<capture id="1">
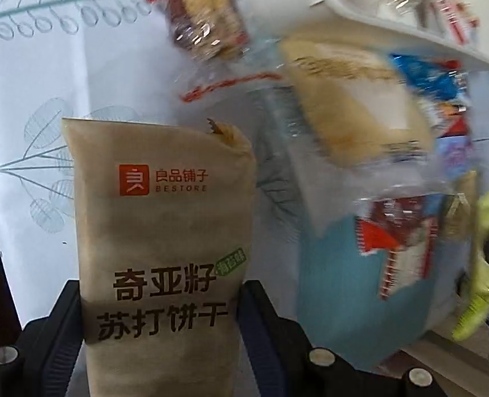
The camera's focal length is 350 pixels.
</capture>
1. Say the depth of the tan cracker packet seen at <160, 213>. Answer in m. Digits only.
0.103
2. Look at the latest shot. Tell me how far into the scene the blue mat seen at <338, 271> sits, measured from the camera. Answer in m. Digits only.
0.293
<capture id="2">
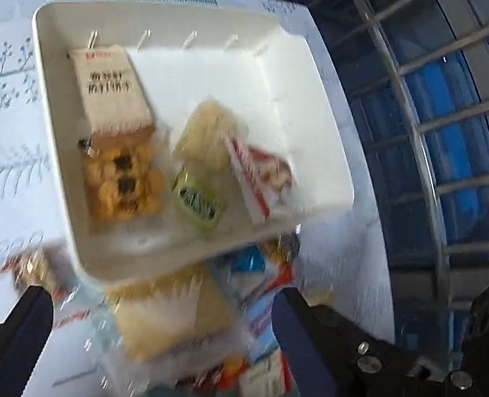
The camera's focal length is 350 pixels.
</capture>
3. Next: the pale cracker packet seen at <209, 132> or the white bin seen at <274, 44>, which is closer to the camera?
pale cracker packet
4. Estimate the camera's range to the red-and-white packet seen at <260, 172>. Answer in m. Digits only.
0.369
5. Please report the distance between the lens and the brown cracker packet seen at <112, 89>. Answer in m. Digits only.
0.310
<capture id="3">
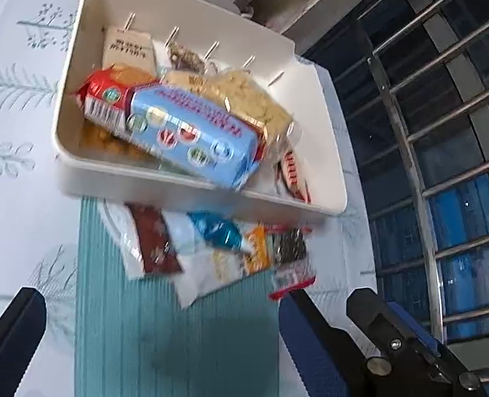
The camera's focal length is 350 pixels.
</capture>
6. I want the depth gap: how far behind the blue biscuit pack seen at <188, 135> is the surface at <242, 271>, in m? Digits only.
0.100
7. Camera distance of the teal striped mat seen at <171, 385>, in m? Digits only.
0.297
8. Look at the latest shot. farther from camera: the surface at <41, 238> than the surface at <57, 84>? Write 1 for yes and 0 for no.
0
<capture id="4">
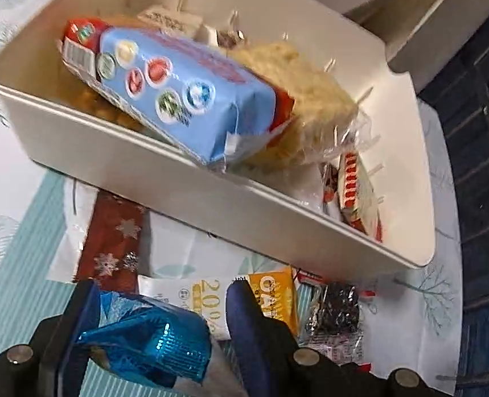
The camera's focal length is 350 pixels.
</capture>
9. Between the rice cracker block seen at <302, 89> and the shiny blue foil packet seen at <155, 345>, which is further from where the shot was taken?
rice cracker block
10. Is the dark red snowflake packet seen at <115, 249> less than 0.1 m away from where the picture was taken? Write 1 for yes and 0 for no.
0
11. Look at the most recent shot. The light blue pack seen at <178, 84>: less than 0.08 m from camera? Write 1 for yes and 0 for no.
0
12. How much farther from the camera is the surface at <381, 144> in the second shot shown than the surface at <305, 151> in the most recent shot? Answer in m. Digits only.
0.489
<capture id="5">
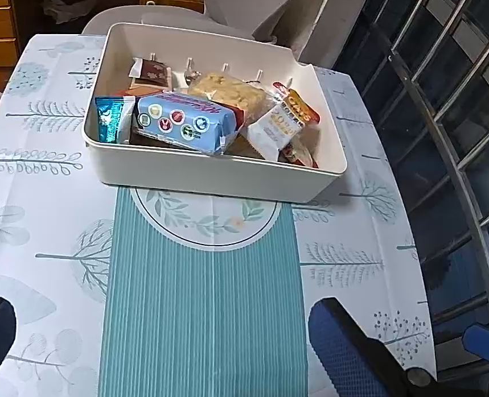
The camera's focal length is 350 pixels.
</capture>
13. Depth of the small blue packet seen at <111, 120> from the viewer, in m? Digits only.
0.365
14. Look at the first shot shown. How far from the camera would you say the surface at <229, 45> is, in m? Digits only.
0.181
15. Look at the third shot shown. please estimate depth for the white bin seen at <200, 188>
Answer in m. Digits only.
0.293
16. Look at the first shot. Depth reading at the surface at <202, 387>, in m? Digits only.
0.124
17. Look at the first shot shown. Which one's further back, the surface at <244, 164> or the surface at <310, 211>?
surface at <310, 211>
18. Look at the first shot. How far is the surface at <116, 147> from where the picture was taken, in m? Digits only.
0.096
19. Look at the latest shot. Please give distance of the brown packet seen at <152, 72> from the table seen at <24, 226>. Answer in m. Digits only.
0.283
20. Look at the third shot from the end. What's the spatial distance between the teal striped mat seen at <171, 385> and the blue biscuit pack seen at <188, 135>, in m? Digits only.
0.232
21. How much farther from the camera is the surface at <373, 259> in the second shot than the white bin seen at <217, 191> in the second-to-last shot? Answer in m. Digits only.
0.373
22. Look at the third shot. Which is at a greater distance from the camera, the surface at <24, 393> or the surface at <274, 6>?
surface at <274, 6>
